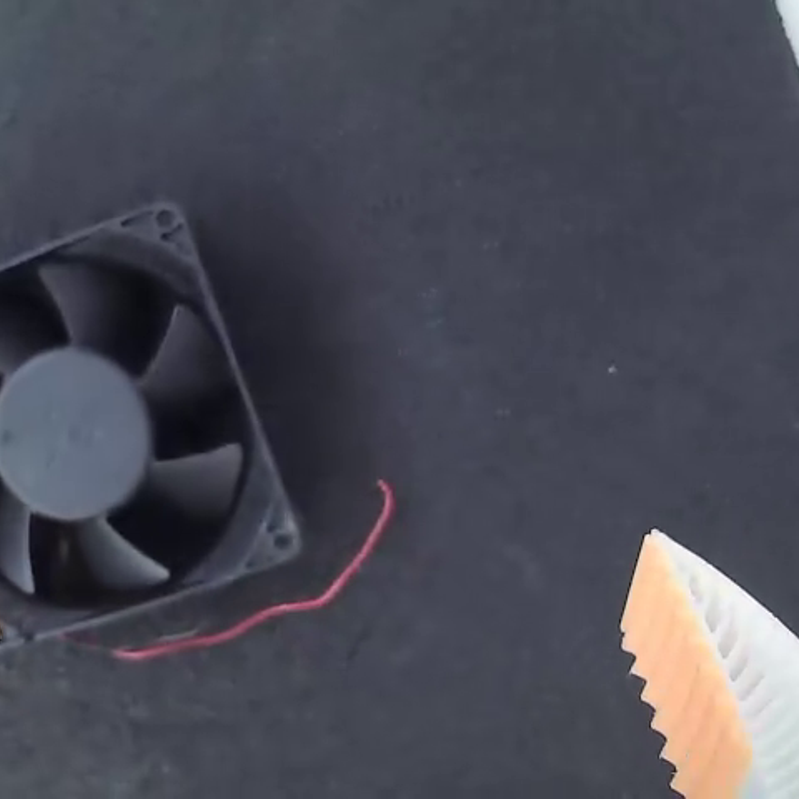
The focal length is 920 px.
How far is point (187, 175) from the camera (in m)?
0.246
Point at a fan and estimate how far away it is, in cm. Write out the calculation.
Location: (77, 433)
Edges: (15, 260), (142, 610)
Span in the image = √((142 - 15)² + (610 - 260)²) = 372 px
Real span ≈ 9.5 cm
Depth = focal length × real span / span in the image = 920 × 9.5 / 372 = 23.5 cm
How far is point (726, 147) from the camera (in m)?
0.244
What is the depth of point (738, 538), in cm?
25.0
